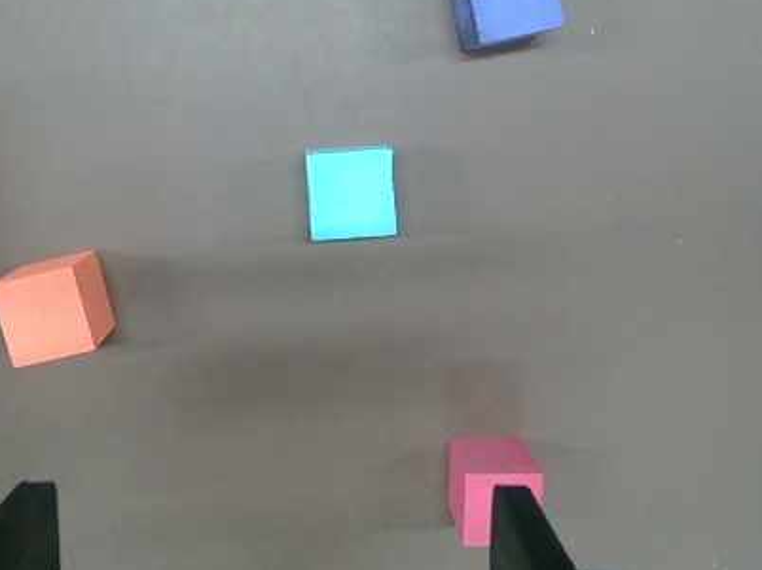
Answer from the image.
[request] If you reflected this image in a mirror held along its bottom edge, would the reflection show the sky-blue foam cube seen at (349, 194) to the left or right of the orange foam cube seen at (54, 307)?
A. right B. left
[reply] A.
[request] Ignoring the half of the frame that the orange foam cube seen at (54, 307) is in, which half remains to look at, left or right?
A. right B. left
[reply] A.
